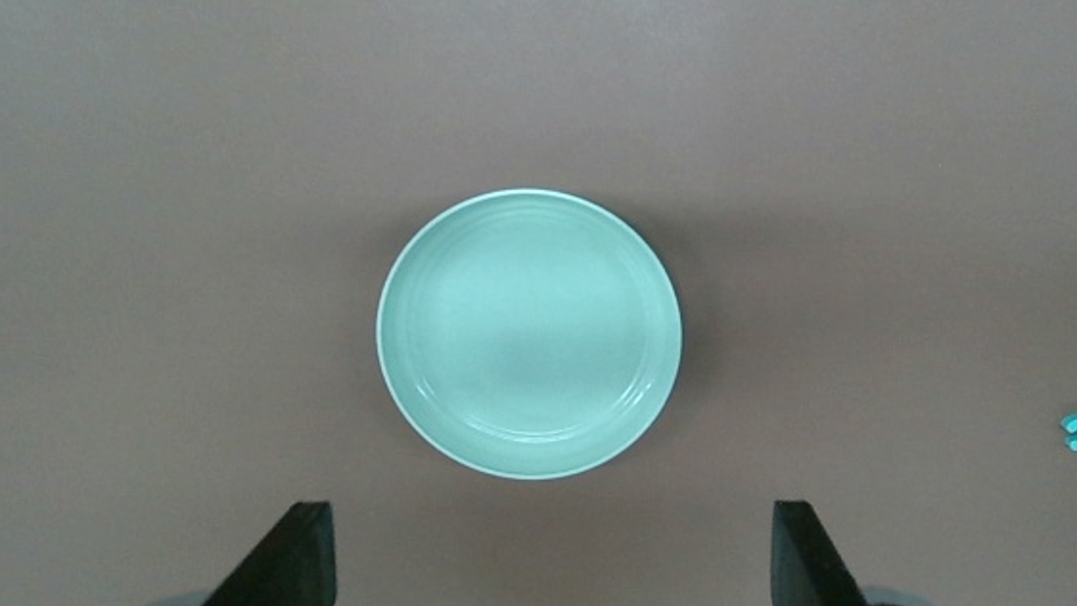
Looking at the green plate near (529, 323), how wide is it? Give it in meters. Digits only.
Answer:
0.197
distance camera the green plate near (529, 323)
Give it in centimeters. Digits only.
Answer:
49.7
